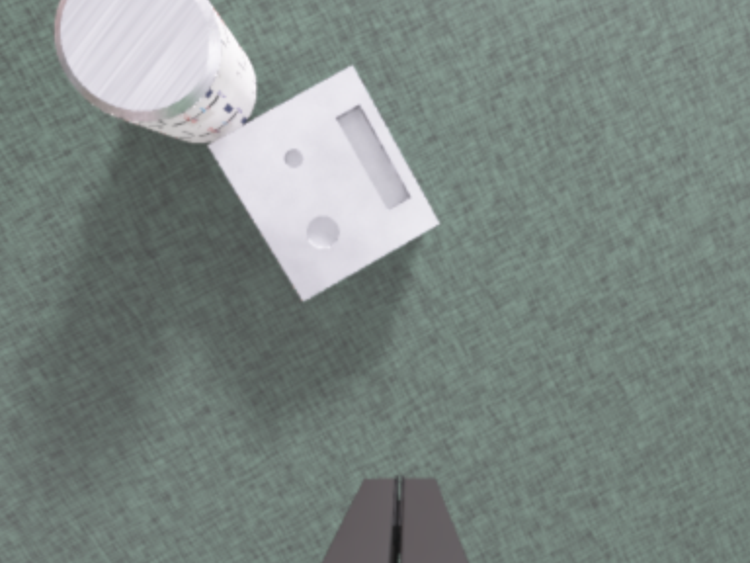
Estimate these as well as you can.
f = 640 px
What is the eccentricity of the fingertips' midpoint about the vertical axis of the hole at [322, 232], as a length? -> roughly 2 inches
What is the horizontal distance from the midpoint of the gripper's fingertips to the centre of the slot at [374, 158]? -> roughly 4 inches
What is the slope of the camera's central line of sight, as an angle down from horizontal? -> roughly 82 deg
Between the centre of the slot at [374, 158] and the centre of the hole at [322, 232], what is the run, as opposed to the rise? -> roughly 2 inches
